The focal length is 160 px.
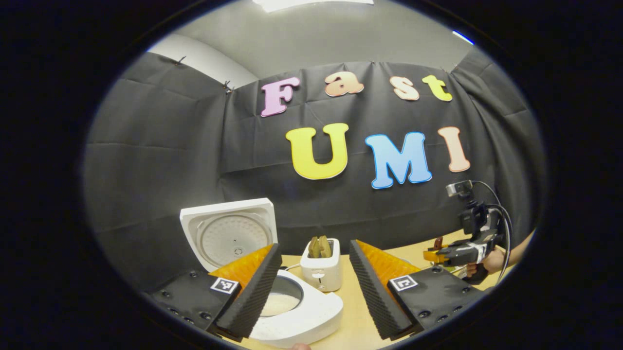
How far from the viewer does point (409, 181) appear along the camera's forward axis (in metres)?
0.689

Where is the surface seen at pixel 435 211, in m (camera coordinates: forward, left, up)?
(0.636, -0.682, -0.220)

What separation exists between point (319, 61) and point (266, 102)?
1.830m

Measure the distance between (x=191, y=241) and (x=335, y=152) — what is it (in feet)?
2.461

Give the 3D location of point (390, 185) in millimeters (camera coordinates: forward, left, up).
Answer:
(720, -403, -51)

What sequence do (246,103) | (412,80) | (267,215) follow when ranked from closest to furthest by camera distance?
(267,215) < (412,80) < (246,103)

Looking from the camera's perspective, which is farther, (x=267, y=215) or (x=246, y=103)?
(x=246, y=103)

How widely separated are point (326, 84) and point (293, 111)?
30.8 centimetres

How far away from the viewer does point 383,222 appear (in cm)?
72.6

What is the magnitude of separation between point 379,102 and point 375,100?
0.088ft

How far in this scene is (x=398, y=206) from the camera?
706mm

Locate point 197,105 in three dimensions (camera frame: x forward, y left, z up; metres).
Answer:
(0.745, 0.788, 0.562)

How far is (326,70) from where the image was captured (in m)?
0.844

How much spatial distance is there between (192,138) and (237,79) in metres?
1.766

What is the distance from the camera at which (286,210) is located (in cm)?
83.0

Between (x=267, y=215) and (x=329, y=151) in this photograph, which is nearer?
(x=267, y=215)

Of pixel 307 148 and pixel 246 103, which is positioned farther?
pixel 246 103

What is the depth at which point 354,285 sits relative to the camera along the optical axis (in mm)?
446

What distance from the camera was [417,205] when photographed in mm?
672

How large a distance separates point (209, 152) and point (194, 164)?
0.145m

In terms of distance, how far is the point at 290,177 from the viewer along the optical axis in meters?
0.838

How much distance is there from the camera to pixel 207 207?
295mm

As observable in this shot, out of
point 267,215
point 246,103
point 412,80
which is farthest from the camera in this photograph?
point 246,103
